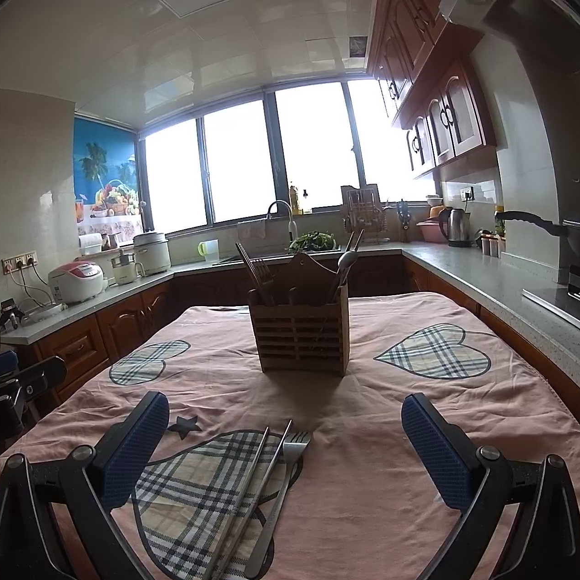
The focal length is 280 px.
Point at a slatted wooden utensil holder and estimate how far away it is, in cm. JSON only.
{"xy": [296, 337], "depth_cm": 42.9}
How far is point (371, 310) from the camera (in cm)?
68.6
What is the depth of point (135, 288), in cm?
138.2
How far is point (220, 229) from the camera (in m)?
2.172
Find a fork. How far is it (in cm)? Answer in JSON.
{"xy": [294, 446], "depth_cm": 27.7}
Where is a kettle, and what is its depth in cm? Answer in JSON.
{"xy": [455, 218], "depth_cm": 131.7}
